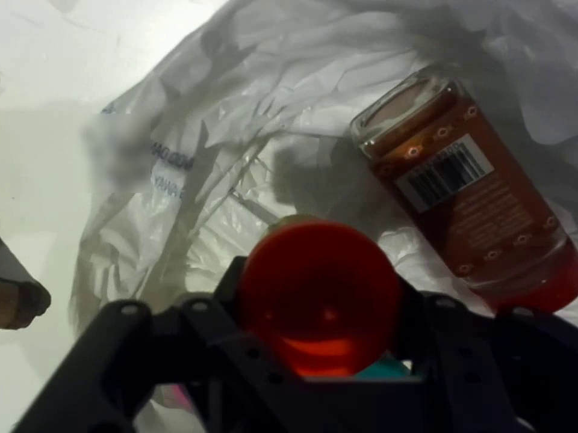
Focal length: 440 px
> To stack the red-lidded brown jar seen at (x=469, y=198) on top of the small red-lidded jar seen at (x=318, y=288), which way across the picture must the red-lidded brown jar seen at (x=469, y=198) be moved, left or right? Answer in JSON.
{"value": "left"}
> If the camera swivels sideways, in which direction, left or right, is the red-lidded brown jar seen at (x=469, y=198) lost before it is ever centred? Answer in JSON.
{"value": "left"}
